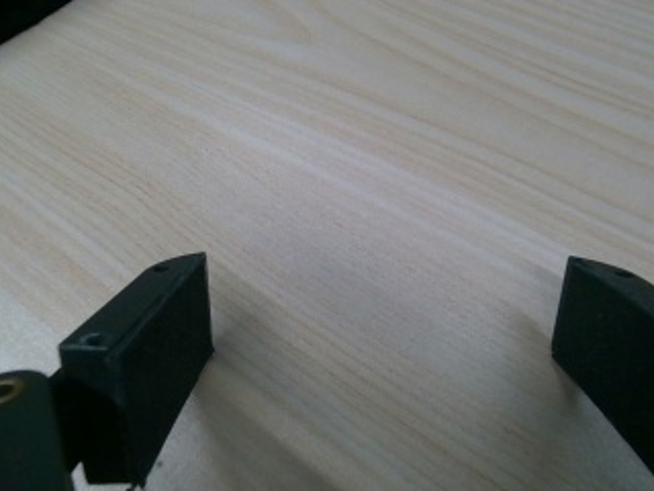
Depth difference? the spot at (97, 68) vs. the spot at (234, 303). Roughly is fine. -> 4 cm
Let me know whether the spot at (7, 354) is farther from the camera than 5 cm. -> yes
is the spot at (493, 60) nearer to camera compared to the spot at (460, 256) -> no
Estimate depth: the spot at (258, 461). Roughly is fine. -> 9 cm
I'm wondering how far the spot at (258, 461) is from the spot at (103, 266). Roughly is fine. -> 6 cm
Need depth of the spot at (103, 266) from the camera. Roughly is fine. -> 12 cm
Tell me the distance between the spot at (97, 68) and the spot at (7, 354). Roughly is fine. -> 10 cm
